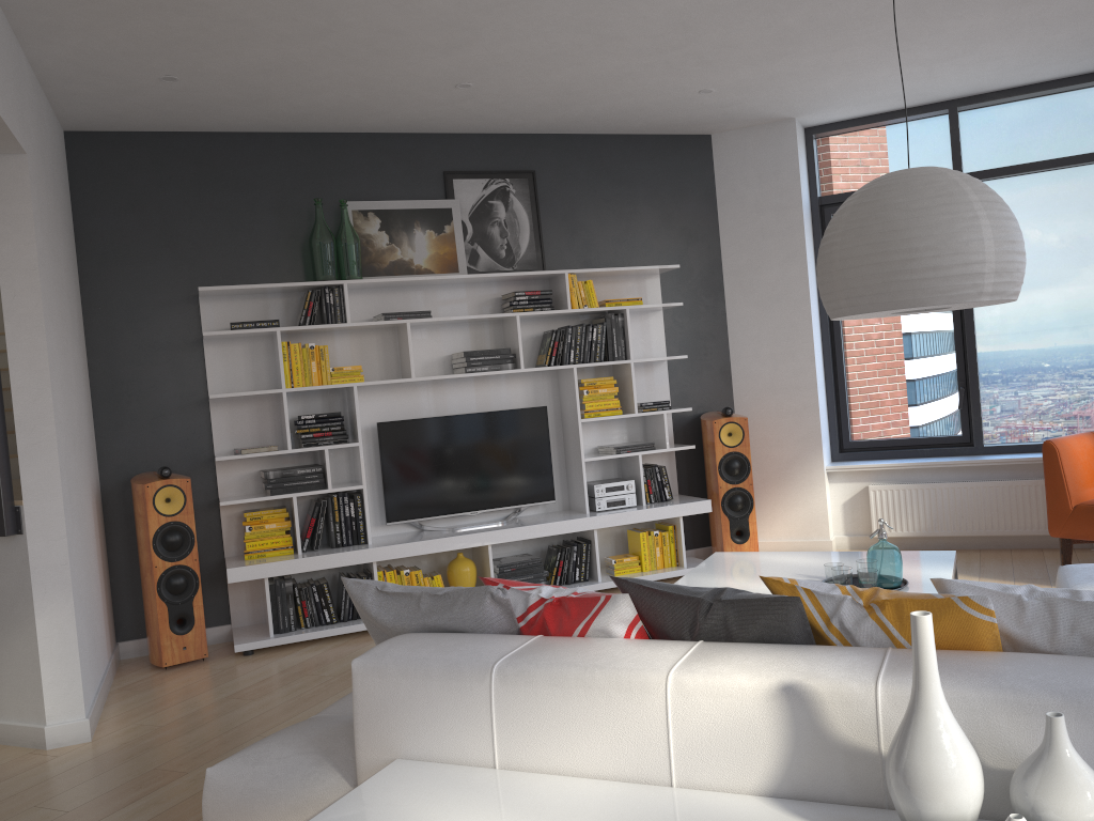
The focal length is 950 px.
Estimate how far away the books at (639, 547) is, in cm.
620.9
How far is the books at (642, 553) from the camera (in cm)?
622.2
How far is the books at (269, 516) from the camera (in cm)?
553.2
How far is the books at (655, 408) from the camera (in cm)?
630.8
